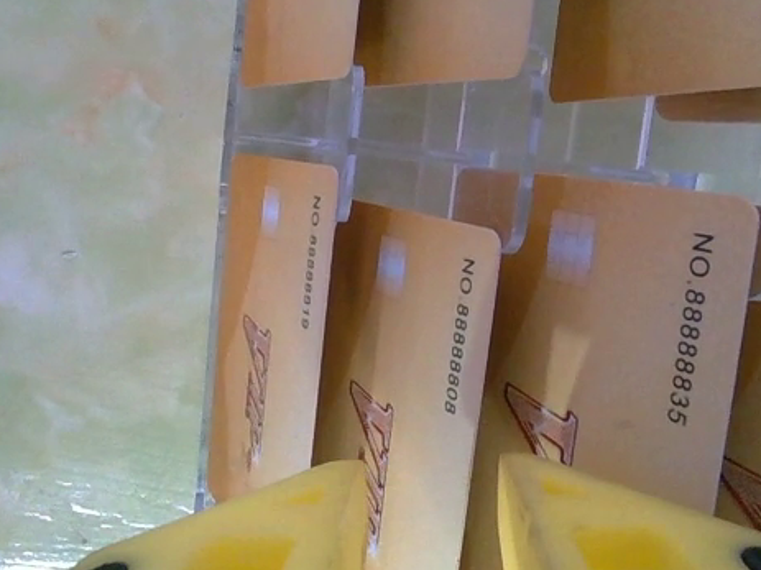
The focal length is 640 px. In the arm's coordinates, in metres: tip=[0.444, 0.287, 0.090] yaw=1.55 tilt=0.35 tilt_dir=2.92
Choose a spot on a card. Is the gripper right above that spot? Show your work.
Card: pixel (281, 201)
Where the gripper would land: (427, 458)
Error right in the image: about -0.026 m
Error up in the image: about 0.041 m
Image right, in the arm's axes = (cos(yaw), sin(yaw)) = (cos(1.55), sin(1.55)) = (0.021, 1.000)
Image up, in the arm's axes = (-sin(yaw), cos(yaw)) = (-1.000, 0.021)
Move = error right * image right + error up * image up = -0.026 * (0.021, 1.000) + 0.041 * (-1.000, 0.021) = (-0.042, -0.025) m
Goal = tip + move = (0.444, 0.287) + (-0.042, -0.025) = (0.402, 0.262) m
Length of the move = sqrt((-0.042)^2 + (-0.025)^2) = 0.049 m
Lined up (within 0.02 m)? 0.049 >= 0.02, so no
